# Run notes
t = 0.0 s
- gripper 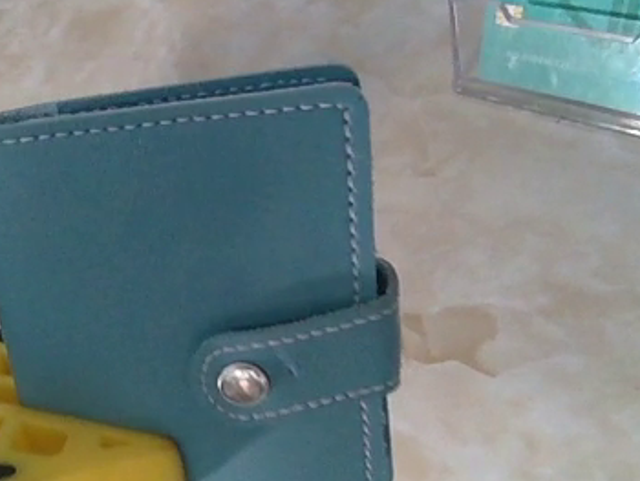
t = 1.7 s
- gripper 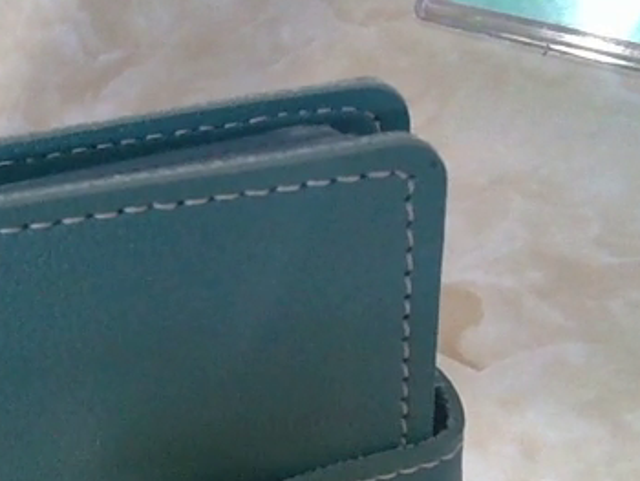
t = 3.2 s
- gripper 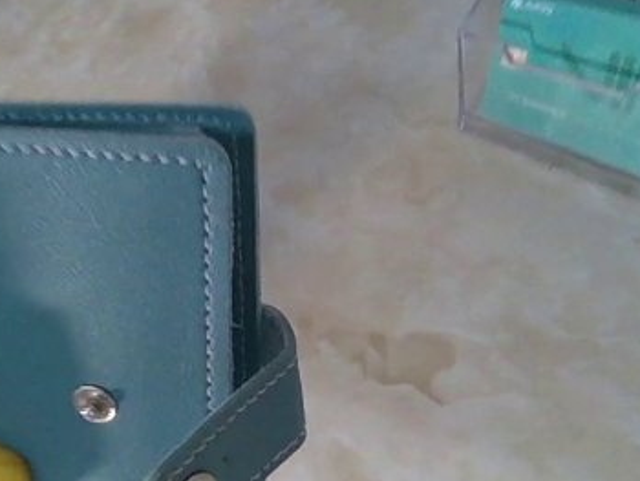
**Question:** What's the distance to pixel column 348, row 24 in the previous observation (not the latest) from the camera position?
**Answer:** Estimated at 29.2 centimetres.

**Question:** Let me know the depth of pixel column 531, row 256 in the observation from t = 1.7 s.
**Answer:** Depth: 24.4 centimetres.

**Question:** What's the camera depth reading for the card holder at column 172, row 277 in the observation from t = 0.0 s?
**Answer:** I'd say 13.2 centimetres.

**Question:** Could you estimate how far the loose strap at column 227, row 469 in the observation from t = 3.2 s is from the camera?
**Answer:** I'd say 12.5 centimetres.

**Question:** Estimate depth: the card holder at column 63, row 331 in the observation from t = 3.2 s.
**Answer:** Estimated at 12.7 centimetres.

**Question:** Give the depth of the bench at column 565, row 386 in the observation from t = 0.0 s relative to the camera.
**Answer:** The depth is 27.3 centimetres.

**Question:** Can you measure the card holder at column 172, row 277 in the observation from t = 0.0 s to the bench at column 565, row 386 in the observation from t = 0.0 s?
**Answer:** 18.9 centimetres

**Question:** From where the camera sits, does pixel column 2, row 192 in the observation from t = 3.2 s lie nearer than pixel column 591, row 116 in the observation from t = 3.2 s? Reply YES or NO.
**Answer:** YES

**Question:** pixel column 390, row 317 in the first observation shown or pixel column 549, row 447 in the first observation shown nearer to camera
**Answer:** Pretty sure it's pixel column 390, row 317 in the first observation shown.

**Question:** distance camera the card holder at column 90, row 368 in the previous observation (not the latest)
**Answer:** About 7.1 centimetres from the camera.

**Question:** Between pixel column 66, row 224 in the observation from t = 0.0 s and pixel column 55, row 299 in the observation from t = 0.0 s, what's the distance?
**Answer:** My estimate is 1.6 centimetres.

